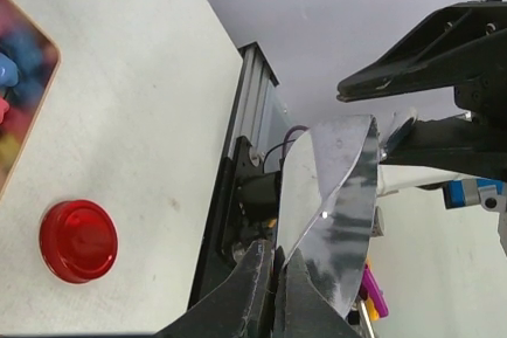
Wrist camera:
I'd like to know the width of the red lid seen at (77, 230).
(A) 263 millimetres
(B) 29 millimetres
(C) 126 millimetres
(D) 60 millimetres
D
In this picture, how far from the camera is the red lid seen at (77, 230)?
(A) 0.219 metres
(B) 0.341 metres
B
